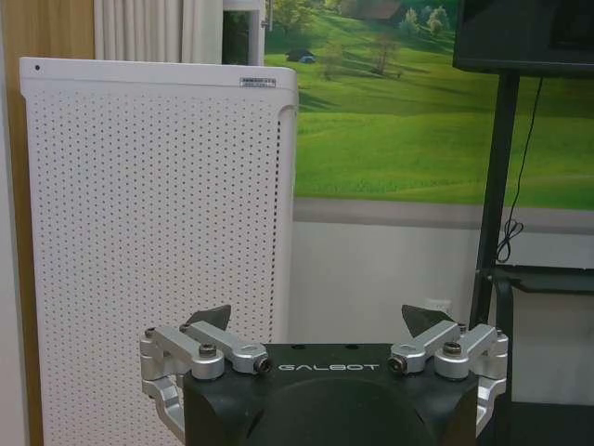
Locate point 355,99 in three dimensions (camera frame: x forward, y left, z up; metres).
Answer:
(1.215, -0.188, 0.430)

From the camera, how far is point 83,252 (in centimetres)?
78.0

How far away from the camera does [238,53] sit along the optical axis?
1.210m

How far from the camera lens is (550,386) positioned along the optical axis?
4.361ft

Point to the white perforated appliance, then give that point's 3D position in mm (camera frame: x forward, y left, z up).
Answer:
(159, 242), at (770, 294, -27)

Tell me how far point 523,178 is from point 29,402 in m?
1.569

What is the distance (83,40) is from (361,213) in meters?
0.983

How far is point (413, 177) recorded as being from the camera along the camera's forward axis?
4.079ft

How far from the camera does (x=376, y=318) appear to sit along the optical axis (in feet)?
4.347

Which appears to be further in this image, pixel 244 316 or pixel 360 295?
pixel 360 295

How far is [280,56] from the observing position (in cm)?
120.6

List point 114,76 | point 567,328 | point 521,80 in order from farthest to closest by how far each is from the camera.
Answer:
point 567,328
point 521,80
point 114,76

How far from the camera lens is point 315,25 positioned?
1186mm

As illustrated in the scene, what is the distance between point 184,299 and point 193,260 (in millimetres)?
90

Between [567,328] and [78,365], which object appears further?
[567,328]

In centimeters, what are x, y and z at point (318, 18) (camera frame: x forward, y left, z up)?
(118.3, -6.6, 68.8)

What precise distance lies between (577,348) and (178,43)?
1690mm

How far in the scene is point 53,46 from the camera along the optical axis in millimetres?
906
